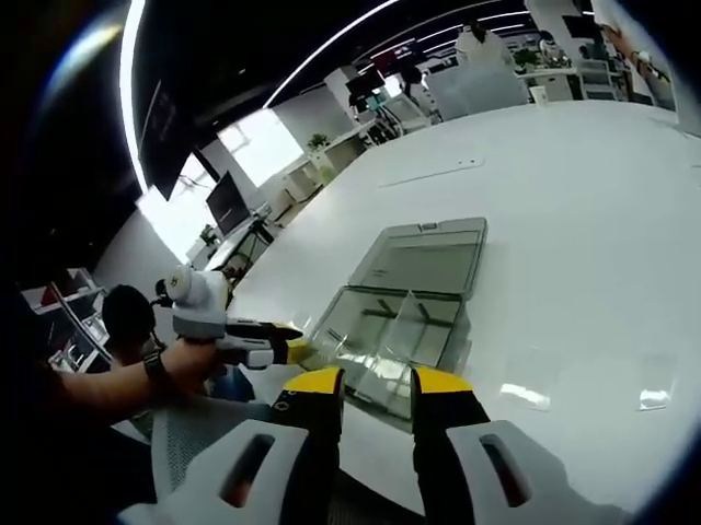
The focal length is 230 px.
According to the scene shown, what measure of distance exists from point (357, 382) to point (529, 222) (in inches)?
11.86

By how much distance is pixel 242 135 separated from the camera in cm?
387.1

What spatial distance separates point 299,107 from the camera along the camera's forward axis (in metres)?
4.577

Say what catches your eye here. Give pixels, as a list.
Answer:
- fixture (400, 312)

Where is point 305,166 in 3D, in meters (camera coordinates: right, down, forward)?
(-1.301, -2.044, 4.244)

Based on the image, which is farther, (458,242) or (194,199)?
(194,199)

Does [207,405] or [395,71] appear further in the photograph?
[395,71]

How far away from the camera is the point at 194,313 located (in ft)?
0.604

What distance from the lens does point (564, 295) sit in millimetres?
169

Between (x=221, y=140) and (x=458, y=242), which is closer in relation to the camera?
(x=458, y=242)

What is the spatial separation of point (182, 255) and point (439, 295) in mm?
4606

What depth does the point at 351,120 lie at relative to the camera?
5.456 meters

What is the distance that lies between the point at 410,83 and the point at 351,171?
161.7 centimetres

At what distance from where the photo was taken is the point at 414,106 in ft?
5.852

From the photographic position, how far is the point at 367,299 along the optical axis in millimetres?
291

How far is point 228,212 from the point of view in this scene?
88.7 cm

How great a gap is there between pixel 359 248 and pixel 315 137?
443.4 centimetres

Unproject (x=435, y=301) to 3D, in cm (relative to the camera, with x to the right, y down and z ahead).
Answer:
(6.5, 3.3, 22.0)
